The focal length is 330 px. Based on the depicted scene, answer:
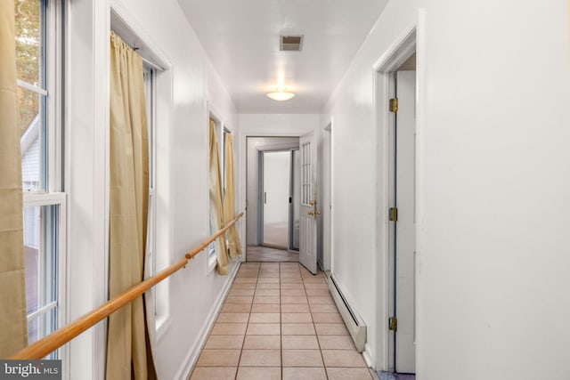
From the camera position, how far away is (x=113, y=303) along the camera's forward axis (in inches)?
45.3

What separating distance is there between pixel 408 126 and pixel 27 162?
215 cm

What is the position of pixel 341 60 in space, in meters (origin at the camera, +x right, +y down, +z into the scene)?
(0.54, -1.23, 3.18)

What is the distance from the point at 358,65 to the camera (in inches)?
117

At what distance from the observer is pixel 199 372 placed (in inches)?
93.6

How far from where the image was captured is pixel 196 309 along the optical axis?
264 cm

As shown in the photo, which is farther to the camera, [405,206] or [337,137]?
[337,137]

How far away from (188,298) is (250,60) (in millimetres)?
2195

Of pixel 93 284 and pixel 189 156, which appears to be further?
pixel 189 156

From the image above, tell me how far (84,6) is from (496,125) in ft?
4.75

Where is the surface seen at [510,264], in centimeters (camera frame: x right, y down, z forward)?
(67, 22, 99)

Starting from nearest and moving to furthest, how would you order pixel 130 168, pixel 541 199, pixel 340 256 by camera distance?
pixel 541 199, pixel 130 168, pixel 340 256

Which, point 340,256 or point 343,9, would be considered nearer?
point 343,9

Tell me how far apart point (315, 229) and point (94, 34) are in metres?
4.12

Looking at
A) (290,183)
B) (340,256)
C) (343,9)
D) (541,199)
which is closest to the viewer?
(541,199)

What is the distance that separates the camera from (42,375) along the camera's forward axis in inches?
36.5

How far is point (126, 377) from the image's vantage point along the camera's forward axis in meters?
1.30

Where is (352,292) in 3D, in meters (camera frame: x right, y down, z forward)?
(0.65, 0.99, 3.23)

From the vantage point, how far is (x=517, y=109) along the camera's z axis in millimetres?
961

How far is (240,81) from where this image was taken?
385 cm

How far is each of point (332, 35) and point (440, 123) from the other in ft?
4.97

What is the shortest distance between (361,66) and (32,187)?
2.55 meters

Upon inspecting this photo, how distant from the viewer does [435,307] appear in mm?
1478
